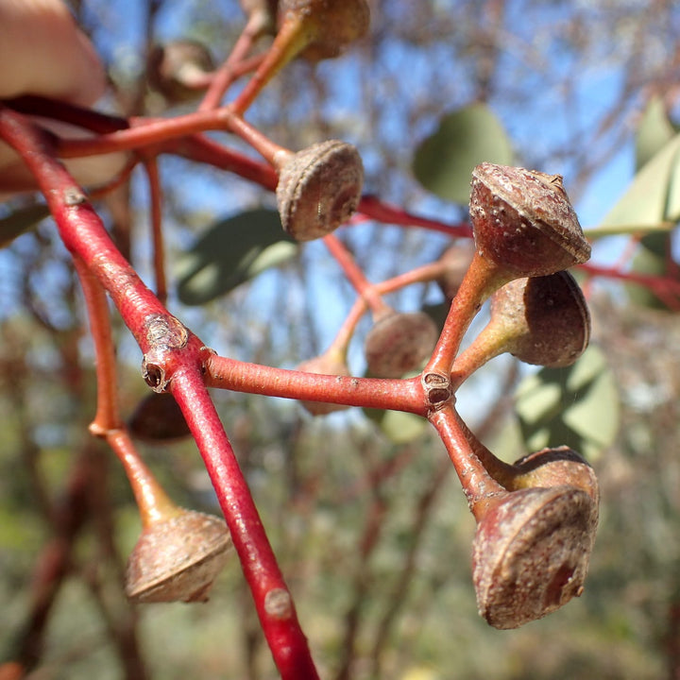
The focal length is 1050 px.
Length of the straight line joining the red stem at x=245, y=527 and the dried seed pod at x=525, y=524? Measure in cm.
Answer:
3.0 cm
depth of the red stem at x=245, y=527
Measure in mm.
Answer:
112 mm
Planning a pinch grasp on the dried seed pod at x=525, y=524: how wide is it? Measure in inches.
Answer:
0.5 in
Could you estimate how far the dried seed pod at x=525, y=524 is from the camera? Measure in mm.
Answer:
112 mm
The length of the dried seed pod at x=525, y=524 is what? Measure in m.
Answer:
0.024 m
